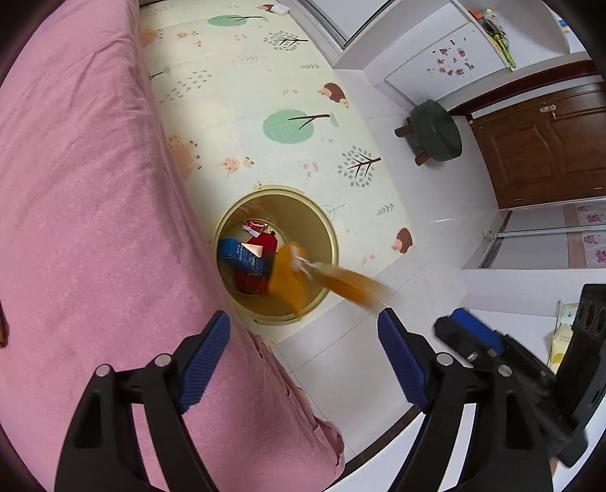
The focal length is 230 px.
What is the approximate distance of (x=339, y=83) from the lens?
89.5 cm

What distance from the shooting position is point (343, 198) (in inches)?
34.15

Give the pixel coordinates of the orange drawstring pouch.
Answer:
[287,276]

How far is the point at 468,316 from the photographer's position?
0.160 metres

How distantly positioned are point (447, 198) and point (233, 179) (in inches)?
47.76

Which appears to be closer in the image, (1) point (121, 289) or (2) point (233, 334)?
(1) point (121, 289)

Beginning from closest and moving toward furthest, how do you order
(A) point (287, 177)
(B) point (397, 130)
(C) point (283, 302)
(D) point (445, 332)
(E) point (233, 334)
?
(D) point (445, 332) < (E) point (233, 334) < (C) point (283, 302) < (A) point (287, 177) < (B) point (397, 130)

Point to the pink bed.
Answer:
(76, 212)

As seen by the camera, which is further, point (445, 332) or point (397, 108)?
point (397, 108)

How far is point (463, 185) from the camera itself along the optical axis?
132.7 cm

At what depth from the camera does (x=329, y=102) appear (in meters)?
0.863

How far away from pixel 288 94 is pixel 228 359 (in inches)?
37.15

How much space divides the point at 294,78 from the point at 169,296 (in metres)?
1.005

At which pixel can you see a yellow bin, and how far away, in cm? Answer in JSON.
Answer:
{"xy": [331, 243], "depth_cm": 53.3}

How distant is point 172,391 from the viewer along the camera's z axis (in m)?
0.060

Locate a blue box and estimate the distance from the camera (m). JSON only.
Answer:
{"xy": [242, 257], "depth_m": 0.580}

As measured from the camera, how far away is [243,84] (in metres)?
0.703

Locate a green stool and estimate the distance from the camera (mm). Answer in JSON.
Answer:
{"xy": [436, 130], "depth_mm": 844}

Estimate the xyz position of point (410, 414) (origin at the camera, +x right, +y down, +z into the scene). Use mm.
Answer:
(614, 935, 1007)

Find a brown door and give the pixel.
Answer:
(548, 148)

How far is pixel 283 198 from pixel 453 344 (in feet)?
1.477

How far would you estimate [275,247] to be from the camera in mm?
715

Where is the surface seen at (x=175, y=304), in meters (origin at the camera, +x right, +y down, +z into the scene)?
(-0.112, 0.044, 0.178)
